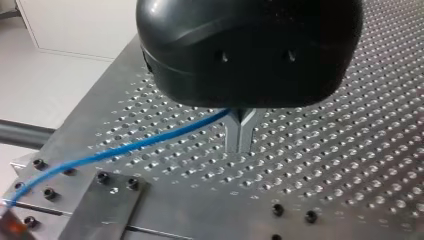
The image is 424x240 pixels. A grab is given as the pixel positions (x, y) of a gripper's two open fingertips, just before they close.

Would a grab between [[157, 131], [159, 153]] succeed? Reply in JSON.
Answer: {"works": true}

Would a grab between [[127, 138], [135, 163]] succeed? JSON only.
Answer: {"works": true}

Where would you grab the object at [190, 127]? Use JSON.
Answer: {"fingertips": [[145, 131], [172, 155]]}

